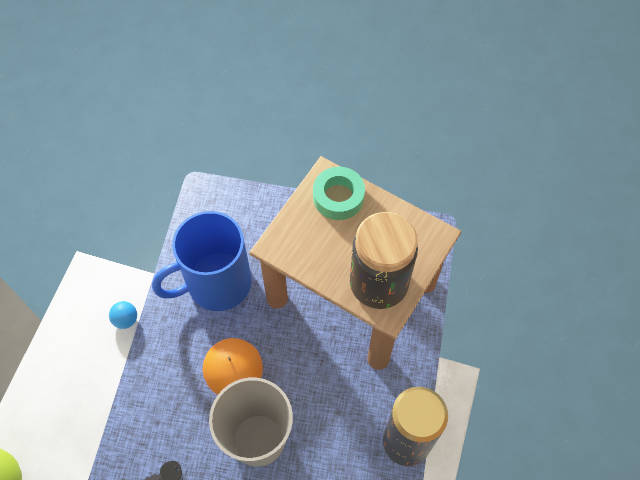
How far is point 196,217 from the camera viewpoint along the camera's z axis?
0.845 metres

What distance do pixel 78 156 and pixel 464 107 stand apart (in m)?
0.963

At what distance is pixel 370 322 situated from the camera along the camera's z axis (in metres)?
0.757

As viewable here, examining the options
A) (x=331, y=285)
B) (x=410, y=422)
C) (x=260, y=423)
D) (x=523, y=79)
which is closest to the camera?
(x=410, y=422)

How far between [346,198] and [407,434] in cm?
25.8

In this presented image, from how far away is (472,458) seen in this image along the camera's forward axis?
60.04 inches

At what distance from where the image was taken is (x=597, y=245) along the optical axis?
173.7cm

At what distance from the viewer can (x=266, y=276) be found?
0.827m

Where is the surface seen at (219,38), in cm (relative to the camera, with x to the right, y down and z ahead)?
(-26.7, -53.5, 201.2)

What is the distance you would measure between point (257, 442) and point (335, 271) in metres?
0.215

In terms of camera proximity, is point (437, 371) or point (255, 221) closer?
point (437, 371)

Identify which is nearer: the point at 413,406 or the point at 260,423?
the point at 413,406

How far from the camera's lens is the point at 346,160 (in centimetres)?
184.1

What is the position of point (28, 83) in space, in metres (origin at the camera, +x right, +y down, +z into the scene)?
(-0.748, -0.402, 1.947)

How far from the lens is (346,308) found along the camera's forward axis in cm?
76.3

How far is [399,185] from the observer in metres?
1.809

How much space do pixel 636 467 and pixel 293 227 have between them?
1079mm
